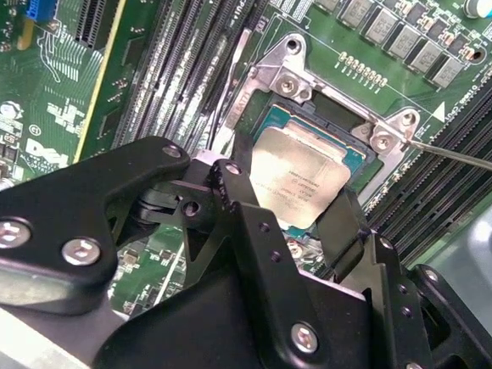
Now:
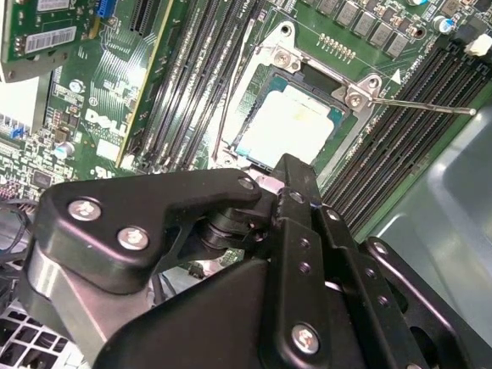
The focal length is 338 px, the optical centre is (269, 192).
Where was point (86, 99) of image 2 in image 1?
[25, 127]
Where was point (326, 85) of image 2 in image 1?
[344, 120]
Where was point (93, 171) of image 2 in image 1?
hidden
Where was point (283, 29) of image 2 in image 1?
[290, 44]
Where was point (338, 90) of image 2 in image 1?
[361, 127]
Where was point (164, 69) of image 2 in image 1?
[124, 93]
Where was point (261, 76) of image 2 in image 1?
[258, 106]
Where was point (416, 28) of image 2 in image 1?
[474, 49]
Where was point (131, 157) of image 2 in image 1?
hidden
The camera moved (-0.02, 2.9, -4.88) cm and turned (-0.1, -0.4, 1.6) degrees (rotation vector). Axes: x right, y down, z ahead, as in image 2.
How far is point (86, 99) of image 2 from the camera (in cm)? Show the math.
Match in image 1: (25, 127)
Lens distortion: small
Corrected for the turn = (25, 127) rotated by (0.1, 0.4, -1.6) degrees = (27, 133)
Parallax in x = 27 - 86 = -59 px
Pixels from centre = 27 - 269 = -242 px
Depth = (focal length · move right - pixels from centre · move ahead) / parallax = (338 · (-0.02) - (-242) · (-4.88)) / (-59) = (-6.76 - 1180.96) / (-59) = -1187.72 / (-59) = 20.1 cm
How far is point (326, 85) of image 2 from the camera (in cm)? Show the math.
Match in image 1: (344, 120)
Lens distortion: small
Corrected for the turn = (344, 120) rotated by (0.1, 0.4, -1.6) degrees = (344, 117)
Parallax in y = 117 - 85 = 32 px
Pixels from centre = 117 - 192 = -75 px
Depth = (focal length · move down - pixels from centre · move ahead) / parallax = (338 · 2.9 - (-75) · (-4.88)) / 32 = (980.2 - 366) / 32 = 614.2 / 32 = 19.2 cm
